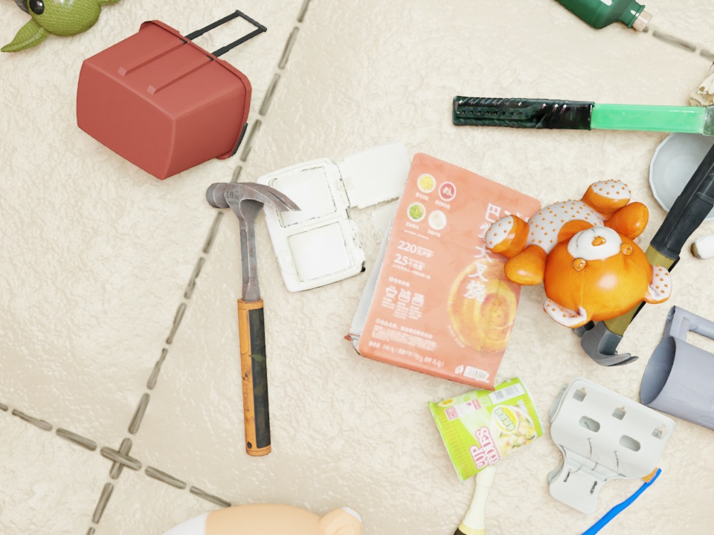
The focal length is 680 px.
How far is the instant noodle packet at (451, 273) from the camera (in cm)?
73.8
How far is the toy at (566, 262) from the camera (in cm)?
68.1
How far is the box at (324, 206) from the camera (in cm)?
78.0
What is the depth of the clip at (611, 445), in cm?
77.9
